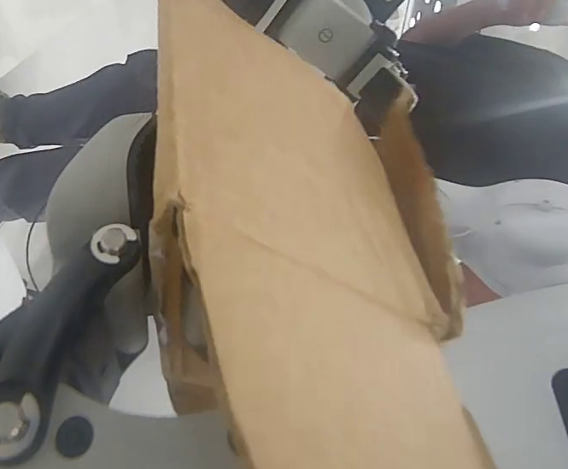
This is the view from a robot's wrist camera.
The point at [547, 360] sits 376 mm from the camera.
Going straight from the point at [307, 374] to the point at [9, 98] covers 1271 mm.
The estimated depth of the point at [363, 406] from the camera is 81 mm.
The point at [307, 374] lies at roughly 77 mm from the camera.
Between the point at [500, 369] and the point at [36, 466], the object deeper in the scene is the point at [500, 369].
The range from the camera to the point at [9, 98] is 993 mm.
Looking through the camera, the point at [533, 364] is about 376 mm away.
